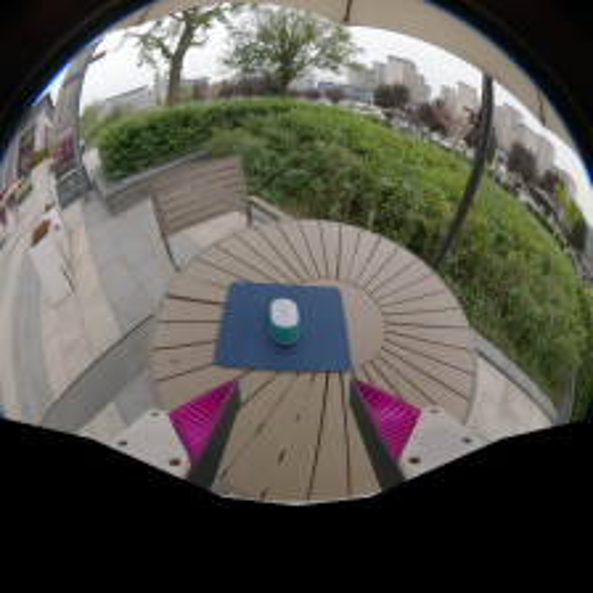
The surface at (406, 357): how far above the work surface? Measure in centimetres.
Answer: About 0.0 cm
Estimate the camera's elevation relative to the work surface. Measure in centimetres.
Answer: About 38.9 cm
